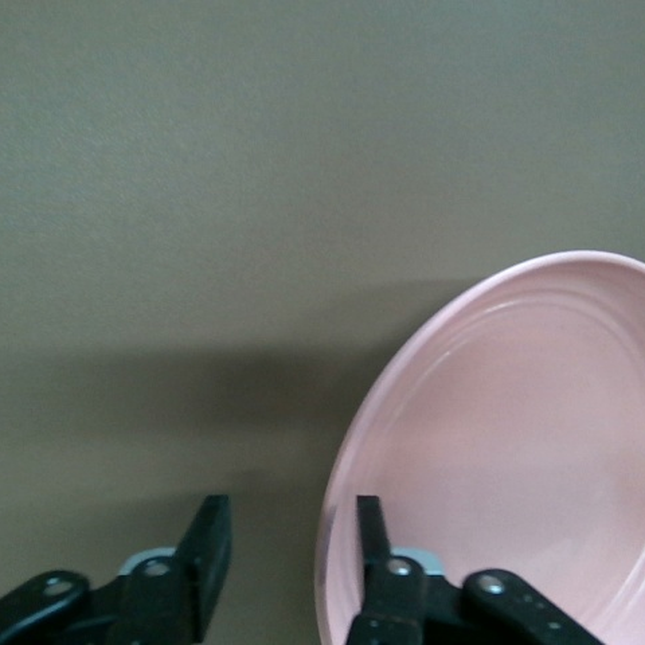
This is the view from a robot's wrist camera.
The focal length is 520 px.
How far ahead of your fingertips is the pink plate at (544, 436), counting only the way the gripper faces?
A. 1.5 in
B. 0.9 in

A

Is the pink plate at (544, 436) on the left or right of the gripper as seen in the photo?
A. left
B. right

B

